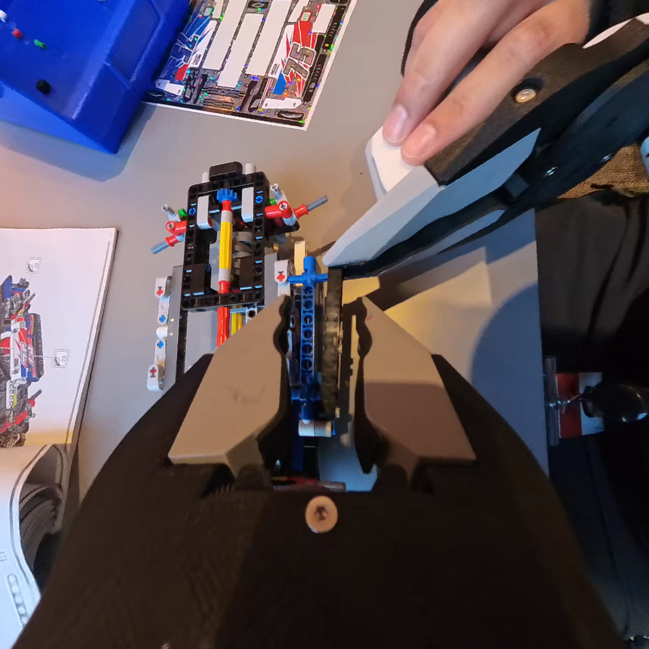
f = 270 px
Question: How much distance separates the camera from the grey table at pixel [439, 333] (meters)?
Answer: 0.200 meters

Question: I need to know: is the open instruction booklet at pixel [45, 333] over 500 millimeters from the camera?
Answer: No

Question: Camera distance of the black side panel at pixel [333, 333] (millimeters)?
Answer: 142 millimeters

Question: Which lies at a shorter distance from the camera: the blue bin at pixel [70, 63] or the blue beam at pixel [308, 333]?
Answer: The blue beam

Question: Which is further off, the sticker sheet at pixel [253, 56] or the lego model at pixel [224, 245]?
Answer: The sticker sheet

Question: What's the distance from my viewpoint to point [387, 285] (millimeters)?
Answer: 212 millimeters

